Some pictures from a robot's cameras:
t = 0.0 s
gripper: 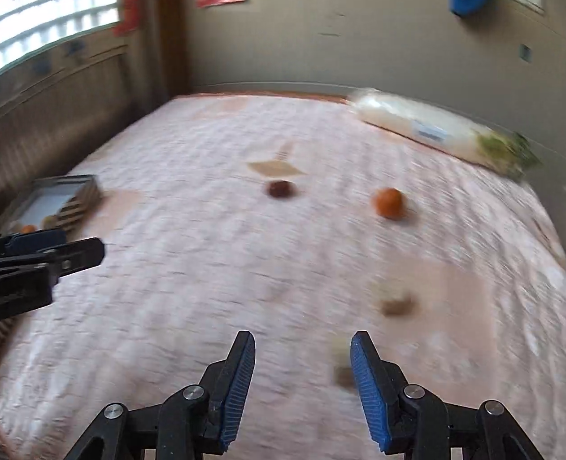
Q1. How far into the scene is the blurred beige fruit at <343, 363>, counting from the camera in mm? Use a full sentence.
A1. Relative to the camera, the blurred beige fruit at <343, 363> sits at a depth of 167 mm.

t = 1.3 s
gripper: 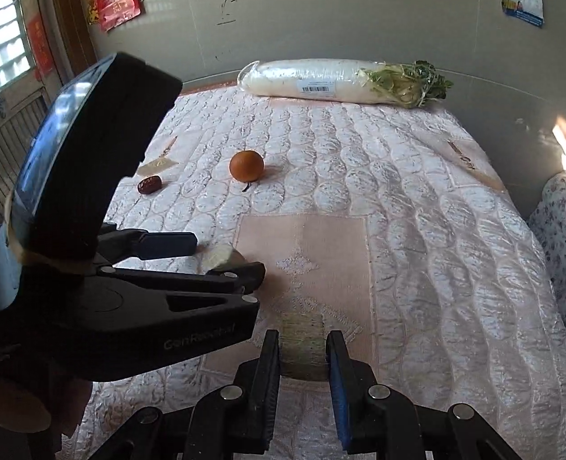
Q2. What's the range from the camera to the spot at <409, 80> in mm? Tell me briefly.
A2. The spot at <409, 80> sits 320 mm from the camera.

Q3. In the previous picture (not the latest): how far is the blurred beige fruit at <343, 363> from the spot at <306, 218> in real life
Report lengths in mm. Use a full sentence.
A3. Taking depth into account, the spot at <306, 218> and the blurred beige fruit at <343, 363> are 150 mm apart.

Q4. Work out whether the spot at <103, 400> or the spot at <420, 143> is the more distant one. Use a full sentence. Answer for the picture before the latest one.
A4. Of the pair the spot at <103, 400> and the spot at <420, 143>, the one farther out is the spot at <420, 143>.

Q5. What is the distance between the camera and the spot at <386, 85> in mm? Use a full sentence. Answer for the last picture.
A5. The z-distance from the camera to the spot at <386, 85> is 333 mm.

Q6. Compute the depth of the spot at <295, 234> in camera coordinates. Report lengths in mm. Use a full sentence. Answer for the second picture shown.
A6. The camera sees the spot at <295, 234> at a depth of 211 mm.

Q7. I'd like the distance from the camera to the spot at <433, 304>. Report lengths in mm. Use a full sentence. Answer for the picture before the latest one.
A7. The distance between the camera and the spot at <433, 304> comes out to 195 mm.

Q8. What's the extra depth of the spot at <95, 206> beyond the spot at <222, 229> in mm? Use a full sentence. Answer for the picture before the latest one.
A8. The difference in camera distance, the spot at <95, 206> minus the spot at <222, 229>, is 49 mm.

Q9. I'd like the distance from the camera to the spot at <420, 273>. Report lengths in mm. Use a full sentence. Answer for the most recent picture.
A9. The range from the camera to the spot at <420, 273> is 168 mm.

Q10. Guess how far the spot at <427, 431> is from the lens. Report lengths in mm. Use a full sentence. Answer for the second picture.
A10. The range from the camera to the spot at <427, 431> is 53 mm.

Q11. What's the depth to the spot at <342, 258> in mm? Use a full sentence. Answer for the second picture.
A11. The camera sees the spot at <342, 258> at a depth of 188 mm.

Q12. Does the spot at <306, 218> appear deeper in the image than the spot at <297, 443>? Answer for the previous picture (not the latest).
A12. Yes

